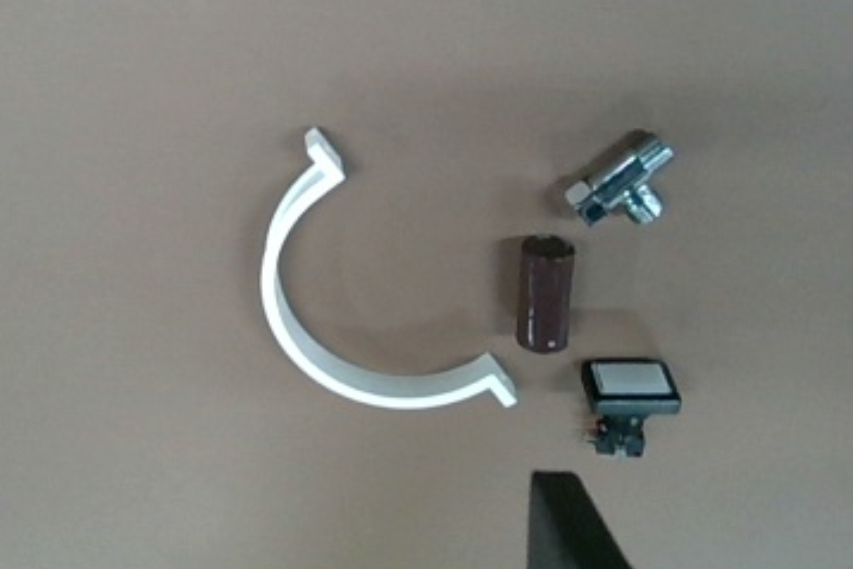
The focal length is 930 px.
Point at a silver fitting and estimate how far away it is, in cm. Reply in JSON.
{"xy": [618, 186], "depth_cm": 49.0}
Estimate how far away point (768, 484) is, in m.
0.579
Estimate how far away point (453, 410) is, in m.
0.568
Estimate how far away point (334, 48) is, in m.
0.488
